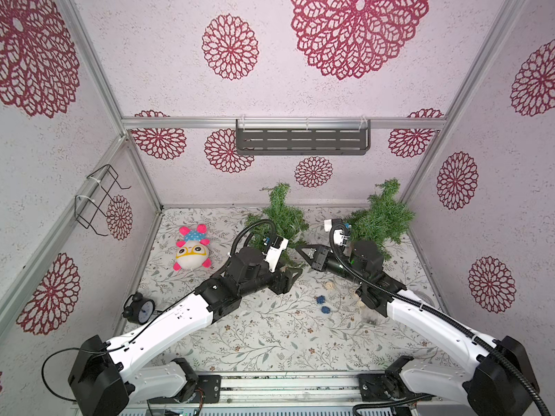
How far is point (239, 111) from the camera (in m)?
0.930
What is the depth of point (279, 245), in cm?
64.5
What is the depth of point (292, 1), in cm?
69.9
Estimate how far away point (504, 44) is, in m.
0.743
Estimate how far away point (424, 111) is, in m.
0.934
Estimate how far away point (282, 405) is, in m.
0.732
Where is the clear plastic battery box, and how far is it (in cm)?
(369, 317), 89.2 cm
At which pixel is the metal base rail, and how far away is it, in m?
(260, 392), 0.756 m
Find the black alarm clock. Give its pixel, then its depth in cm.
(138, 308), 83.8 cm
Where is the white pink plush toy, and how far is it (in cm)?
(192, 252), 97.5 cm
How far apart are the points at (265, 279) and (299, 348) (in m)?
0.346
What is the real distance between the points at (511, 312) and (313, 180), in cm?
80.6
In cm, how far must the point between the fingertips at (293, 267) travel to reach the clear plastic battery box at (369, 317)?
37.4
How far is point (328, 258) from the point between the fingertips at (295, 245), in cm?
10.7
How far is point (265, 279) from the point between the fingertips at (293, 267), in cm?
12.8
